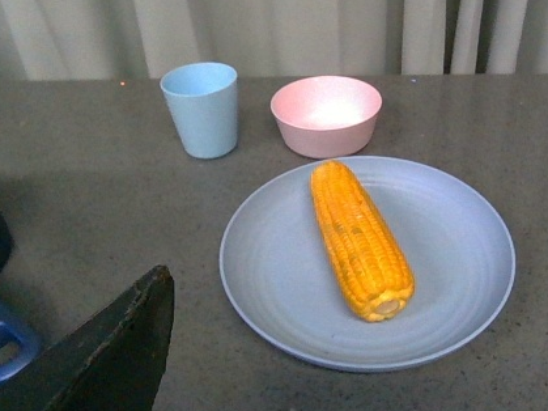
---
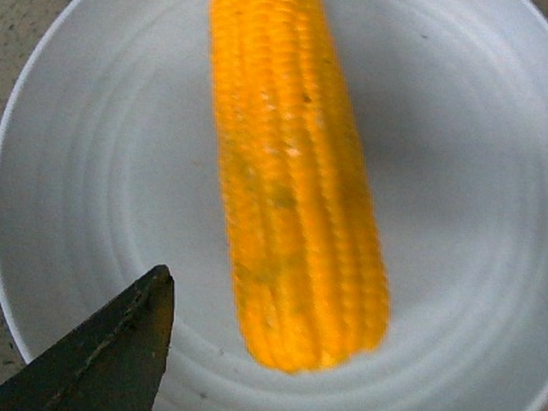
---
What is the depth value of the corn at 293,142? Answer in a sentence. The camera is 16.3 cm from the corn at 293,142.
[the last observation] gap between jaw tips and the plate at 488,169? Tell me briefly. 12.1 cm.
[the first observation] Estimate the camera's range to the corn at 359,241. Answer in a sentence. The camera is 37.4 cm from the corn at 359,241.
